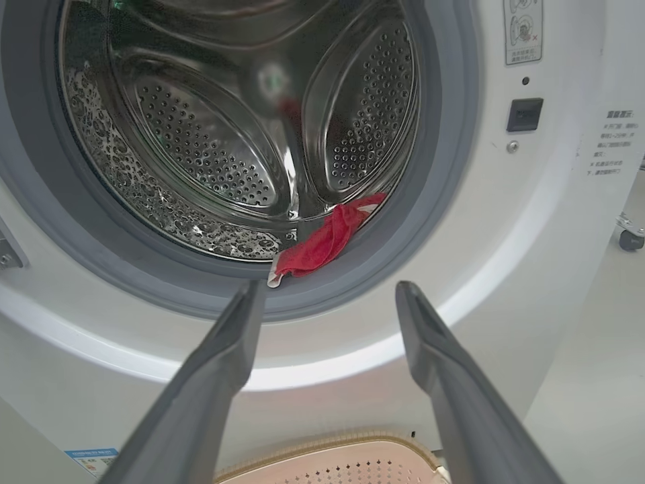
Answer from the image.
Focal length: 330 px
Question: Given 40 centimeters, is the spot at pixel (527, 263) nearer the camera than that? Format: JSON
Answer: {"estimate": true}

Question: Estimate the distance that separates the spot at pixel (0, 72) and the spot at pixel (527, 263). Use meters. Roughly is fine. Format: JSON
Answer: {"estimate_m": 0.40}

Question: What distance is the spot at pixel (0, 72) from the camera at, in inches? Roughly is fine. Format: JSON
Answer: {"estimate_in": 8}

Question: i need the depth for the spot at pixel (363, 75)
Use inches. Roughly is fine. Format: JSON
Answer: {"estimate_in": 21}

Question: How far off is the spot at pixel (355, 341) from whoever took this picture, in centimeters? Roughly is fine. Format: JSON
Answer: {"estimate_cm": 33}

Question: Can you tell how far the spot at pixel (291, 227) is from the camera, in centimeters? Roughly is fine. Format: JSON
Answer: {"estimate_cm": 65}

